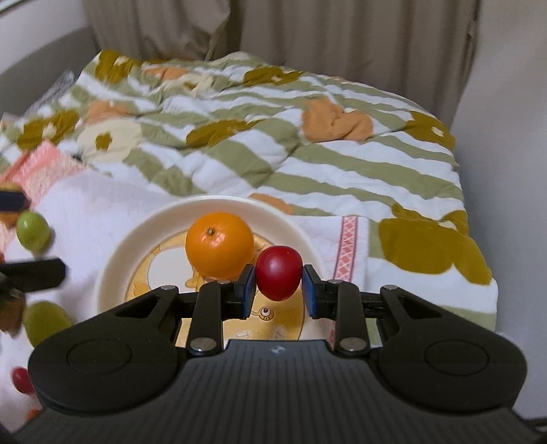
[INFO] distance from camera to the point at 87,246: 24 cm
[INFO] measured depth of the point at 478,197: 67 cm
[INFO] depth to the point at 432,234: 37 cm
[INFO] distant one of the point at 469,163, the point at 138,14: the point at 138,14
[INFO] spatial distance the point at 87,246 to the point at 432,234: 50 cm
[INFO] camera proximity the point at 176,40 vs the point at 482,274: the point at 482,274
[INFO] the point at 138,14 to the point at 176,40 straight line: 31 cm
[INFO] range the point at 478,197 to the point at 482,274: 53 cm
